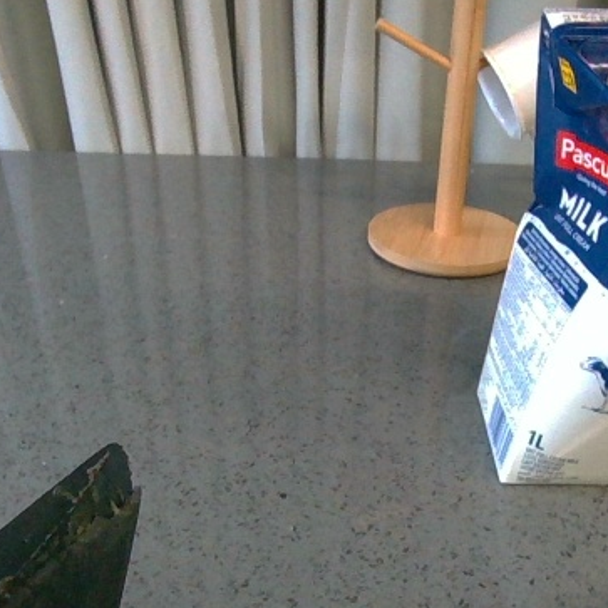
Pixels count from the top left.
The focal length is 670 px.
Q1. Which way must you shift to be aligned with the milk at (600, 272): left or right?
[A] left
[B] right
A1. [B] right

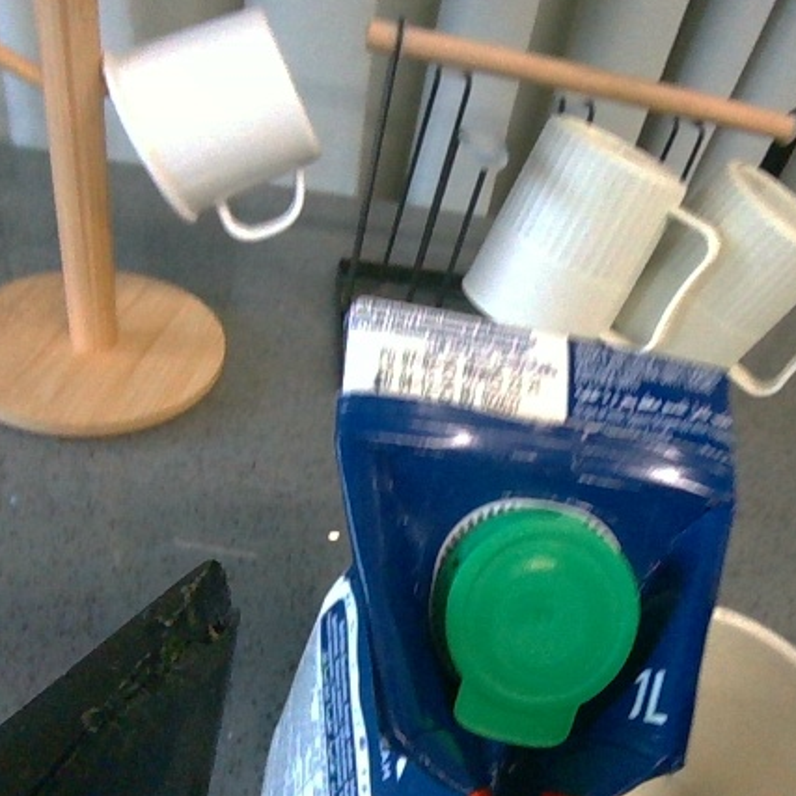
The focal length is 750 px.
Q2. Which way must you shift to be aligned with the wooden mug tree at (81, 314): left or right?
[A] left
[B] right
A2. [A] left

